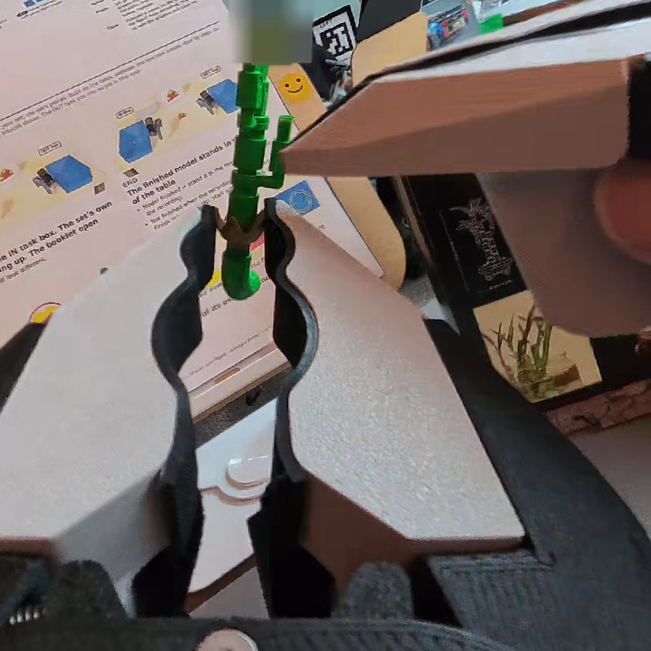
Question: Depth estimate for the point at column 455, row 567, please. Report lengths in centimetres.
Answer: 6.7 cm or so.

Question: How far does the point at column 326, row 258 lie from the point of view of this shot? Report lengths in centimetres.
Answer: Looks like 11.2 cm.

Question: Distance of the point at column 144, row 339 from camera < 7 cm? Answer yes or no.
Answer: No.

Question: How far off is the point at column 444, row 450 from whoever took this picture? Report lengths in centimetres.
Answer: It's roughly 7.9 cm from the lens.

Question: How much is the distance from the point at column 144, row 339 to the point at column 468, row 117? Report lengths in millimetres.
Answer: They're about 65 mm apart.

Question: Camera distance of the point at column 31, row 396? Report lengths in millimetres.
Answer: The camera is 78 mm from the point at column 31, row 396.

